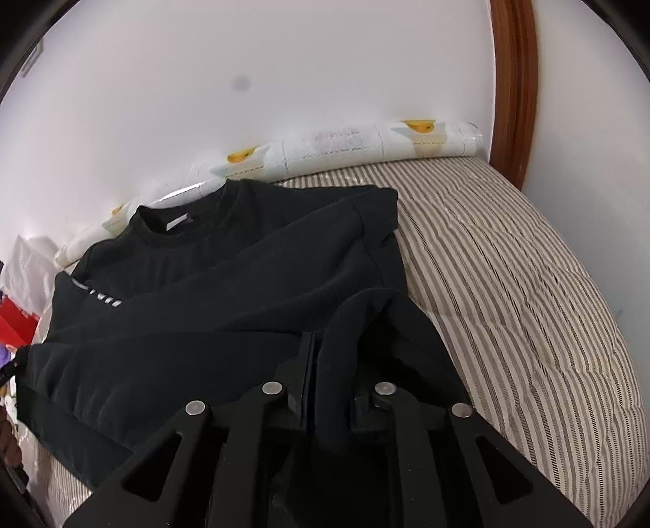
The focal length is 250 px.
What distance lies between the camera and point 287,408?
0.244ft

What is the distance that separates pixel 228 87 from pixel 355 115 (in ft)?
0.56

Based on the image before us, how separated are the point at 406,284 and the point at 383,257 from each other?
2.6cm

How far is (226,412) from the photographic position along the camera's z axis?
0.07m

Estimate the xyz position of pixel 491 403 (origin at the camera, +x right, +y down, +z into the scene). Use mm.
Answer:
(97, 75, 112)

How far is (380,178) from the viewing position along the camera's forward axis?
0.28 metres

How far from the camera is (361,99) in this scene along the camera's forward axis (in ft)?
0.87

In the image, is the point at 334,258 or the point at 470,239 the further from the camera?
the point at 470,239

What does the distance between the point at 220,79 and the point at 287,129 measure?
11.9 cm

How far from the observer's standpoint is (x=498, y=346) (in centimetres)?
13.4

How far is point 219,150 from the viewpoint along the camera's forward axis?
0.29 metres

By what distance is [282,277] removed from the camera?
173 millimetres

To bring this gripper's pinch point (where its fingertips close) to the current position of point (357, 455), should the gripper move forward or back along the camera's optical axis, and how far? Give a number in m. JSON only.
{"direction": "back", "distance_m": 0.062}

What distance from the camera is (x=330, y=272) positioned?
16.8cm

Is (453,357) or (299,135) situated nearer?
(453,357)

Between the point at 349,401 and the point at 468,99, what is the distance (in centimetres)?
40.3

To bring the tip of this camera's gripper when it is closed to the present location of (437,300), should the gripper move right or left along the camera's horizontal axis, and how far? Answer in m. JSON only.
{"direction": "right", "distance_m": 0.076}

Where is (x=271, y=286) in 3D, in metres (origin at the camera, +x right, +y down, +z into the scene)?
(-0.039, 0.006, 0.170)

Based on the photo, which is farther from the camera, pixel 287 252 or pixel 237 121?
pixel 237 121

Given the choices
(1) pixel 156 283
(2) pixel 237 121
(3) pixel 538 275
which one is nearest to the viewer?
(3) pixel 538 275

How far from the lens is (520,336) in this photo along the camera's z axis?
134 mm

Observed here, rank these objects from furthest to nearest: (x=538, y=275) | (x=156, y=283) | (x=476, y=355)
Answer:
1. (x=156, y=283)
2. (x=538, y=275)
3. (x=476, y=355)

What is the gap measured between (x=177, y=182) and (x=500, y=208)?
0.41m

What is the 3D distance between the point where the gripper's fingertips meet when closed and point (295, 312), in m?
0.03

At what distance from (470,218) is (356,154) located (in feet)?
0.53

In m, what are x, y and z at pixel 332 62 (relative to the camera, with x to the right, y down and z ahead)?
(0.005, -0.265, 0.226)

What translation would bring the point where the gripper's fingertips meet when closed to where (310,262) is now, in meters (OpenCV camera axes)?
(-0.013, -0.047, 0.046)
